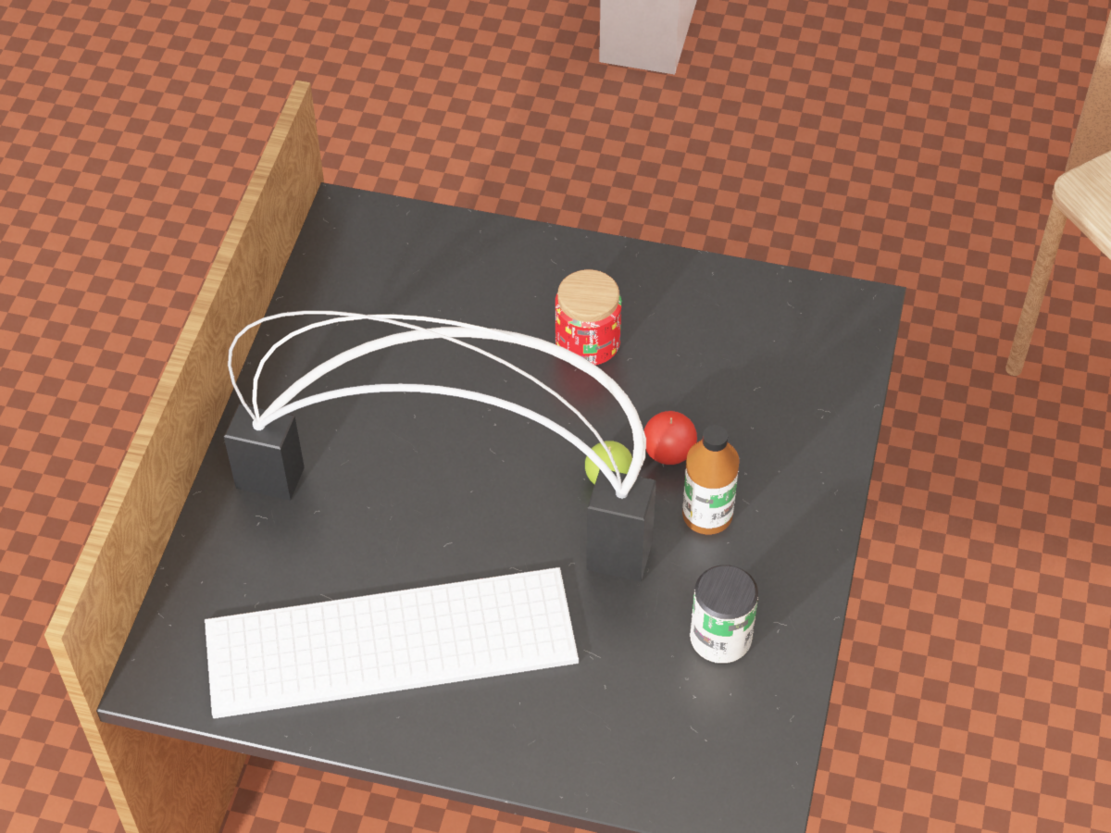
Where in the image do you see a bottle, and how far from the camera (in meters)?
(710, 482), 2.426 meters

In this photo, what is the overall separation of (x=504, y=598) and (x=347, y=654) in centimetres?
20.0

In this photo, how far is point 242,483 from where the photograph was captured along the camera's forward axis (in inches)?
100.26

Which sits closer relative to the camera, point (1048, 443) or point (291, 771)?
point (291, 771)

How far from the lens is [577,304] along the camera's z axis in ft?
8.536

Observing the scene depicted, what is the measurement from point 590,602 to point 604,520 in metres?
0.127

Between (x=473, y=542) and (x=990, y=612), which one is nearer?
(x=473, y=542)

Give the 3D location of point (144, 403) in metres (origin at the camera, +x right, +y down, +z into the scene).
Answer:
(-0.706, -0.023, 3.473)

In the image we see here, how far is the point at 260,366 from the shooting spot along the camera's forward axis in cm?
241.8

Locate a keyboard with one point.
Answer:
(388,642)

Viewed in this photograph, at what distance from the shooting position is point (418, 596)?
244.6cm

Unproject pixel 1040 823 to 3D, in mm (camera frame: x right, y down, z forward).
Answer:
(720, 605, 3000)

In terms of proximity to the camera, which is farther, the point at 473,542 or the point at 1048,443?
the point at 1048,443

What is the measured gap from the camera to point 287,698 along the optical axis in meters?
2.368

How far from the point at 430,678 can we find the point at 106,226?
1634mm

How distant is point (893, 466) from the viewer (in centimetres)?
338.5

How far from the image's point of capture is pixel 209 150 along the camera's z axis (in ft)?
12.558

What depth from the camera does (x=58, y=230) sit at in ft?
12.171

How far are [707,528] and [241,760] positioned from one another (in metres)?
0.934
